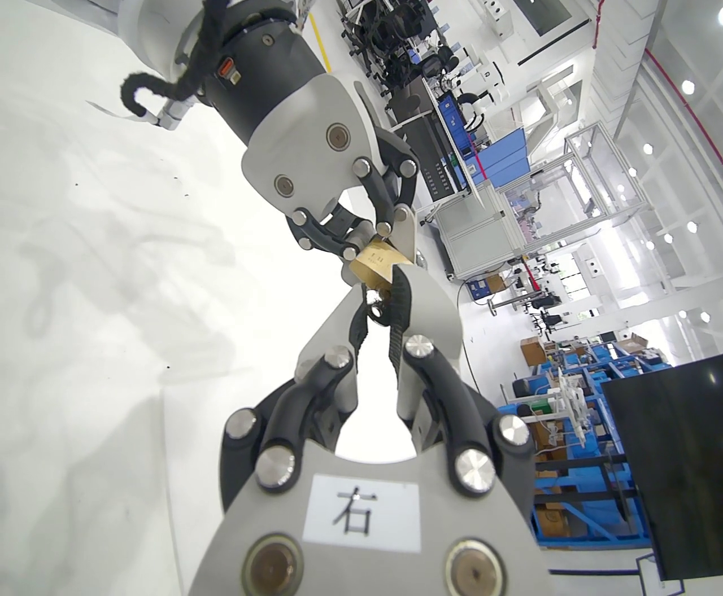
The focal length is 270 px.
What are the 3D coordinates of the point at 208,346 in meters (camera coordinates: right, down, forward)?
(-0.164, 0.065, 0.270)

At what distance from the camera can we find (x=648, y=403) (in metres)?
1.508

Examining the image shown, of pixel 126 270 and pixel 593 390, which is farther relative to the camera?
pixel 593 390

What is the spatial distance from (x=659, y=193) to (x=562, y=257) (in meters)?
2.205

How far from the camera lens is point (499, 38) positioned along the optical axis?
5.295 metres

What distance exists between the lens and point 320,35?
294.9cm

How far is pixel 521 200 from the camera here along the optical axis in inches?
124.14

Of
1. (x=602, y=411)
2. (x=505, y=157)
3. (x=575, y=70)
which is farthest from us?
(x=505, y=157)

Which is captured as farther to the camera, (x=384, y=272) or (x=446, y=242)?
(x=446, y=242)

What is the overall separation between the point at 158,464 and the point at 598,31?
7963mm

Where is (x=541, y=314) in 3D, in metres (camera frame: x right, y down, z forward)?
(4.369, 0.747, 6.641)

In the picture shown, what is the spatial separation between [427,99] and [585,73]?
4819mm

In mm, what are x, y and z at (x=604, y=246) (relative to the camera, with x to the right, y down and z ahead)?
(5480, -861, 5984)

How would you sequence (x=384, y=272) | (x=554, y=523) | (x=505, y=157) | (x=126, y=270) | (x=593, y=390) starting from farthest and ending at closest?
(x=505, y=157) → (x=593, y=390) → (x=554, y=523) → (x=126, y=270) → (x=384, y=272)

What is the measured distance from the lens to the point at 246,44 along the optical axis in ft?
0.363

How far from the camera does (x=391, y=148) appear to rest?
0.137m

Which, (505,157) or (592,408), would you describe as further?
(505,157)

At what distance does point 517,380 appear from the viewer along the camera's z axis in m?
4.067

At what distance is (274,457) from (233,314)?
273 millimetres

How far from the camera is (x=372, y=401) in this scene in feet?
1.385

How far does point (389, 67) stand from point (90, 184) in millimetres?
5314

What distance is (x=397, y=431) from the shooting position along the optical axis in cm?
44.0

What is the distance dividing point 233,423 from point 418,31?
5.146m
